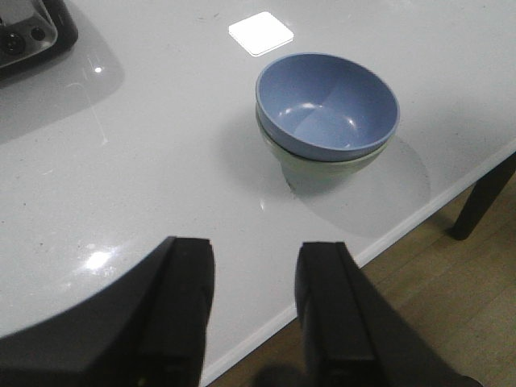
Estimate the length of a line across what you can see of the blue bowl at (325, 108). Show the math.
Real size ≈ 13.3 cm
Edges: (256, 107), (398, 107)
Size in the image = 398 - 256 = 142 px
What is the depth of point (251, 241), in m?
0.36
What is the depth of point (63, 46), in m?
0.50
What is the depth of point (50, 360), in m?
0.06
